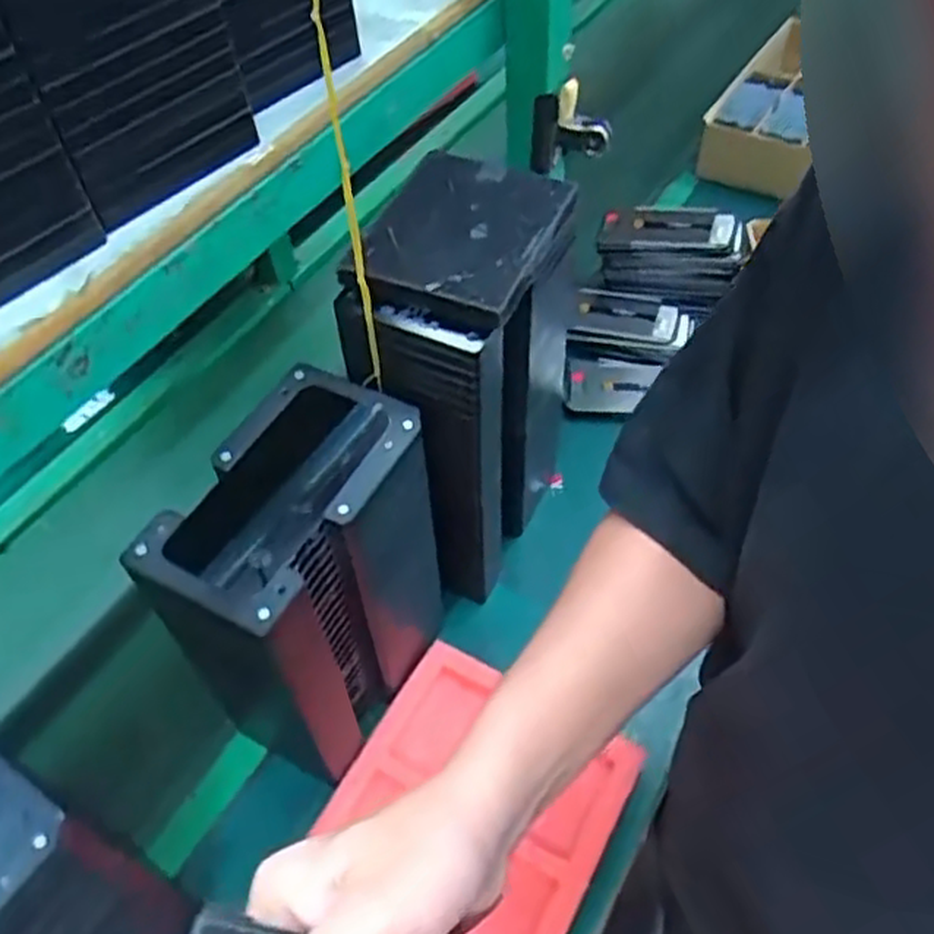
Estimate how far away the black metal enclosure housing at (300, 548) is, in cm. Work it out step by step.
Edge pixels: (418, 411), (190, 663)
Actual size ≈ 26.4 cm
Apparent size = √((418 − 190)² + (663 − 411)²) = 340 px
Focal length ≈ 830 px
Distance from the camera = focal length × actual size / apparent size = 830 × 26.4 / 340 = 64.4 cm
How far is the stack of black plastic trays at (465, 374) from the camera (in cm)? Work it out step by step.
Edge pixels: (497, 165), (445, 588)
Actual size ≈ 36.7 cm
Apparent size = √((497 − 445)² + (588 − 165)²) = 426 px
Distance from the camera = focal length × actual size / apparent size = 830 × 36.7 / 426 = 71.5 cm
